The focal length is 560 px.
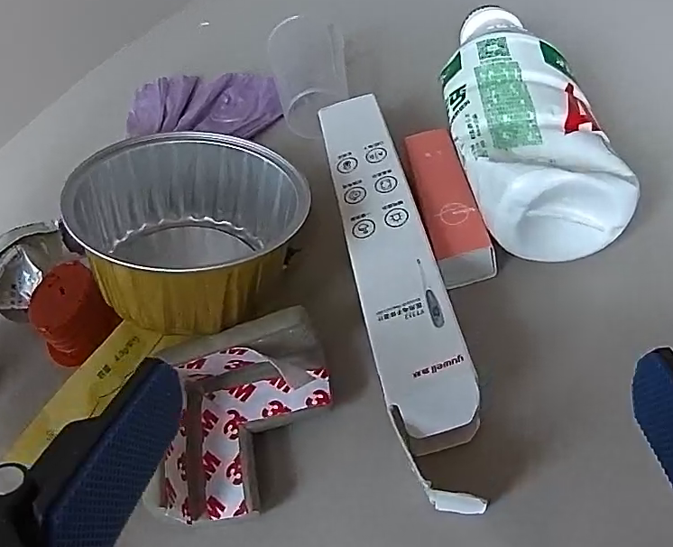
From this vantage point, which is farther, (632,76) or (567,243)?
(632,76)

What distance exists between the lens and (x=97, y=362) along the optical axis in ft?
0.586

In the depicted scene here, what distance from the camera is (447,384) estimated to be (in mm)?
148

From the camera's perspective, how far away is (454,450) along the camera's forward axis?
0.163 metres

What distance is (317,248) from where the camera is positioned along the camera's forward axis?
225 millimetres

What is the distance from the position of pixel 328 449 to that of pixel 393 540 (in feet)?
0.121

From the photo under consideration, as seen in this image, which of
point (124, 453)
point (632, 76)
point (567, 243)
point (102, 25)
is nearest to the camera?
point (124, 453)

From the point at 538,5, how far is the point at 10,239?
0.312 m

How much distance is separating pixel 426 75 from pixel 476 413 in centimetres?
19.0

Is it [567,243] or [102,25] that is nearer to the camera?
[567,243]

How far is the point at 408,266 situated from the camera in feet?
0.569

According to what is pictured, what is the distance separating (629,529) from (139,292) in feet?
0.514

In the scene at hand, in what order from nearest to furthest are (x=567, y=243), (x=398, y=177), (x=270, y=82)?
(x=567, y=243) < (x=398, y=177) < (x=270, y=82)

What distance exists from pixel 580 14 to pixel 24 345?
0.349 m

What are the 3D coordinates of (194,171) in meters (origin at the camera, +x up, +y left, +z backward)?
(0.039, 0.056, -0.210)

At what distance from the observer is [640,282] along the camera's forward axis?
17.3 centimetres

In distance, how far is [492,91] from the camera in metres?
0.189

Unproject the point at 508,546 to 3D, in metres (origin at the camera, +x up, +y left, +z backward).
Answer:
(-0.080, -0.046, -0.141)

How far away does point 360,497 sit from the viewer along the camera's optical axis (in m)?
0.163

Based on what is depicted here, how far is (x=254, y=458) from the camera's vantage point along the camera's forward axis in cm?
18.0

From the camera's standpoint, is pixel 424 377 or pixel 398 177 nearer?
pixel 424 377

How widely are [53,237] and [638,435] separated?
246 mm

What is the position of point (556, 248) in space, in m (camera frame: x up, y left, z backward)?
(0.007, -0.074, -0.176)
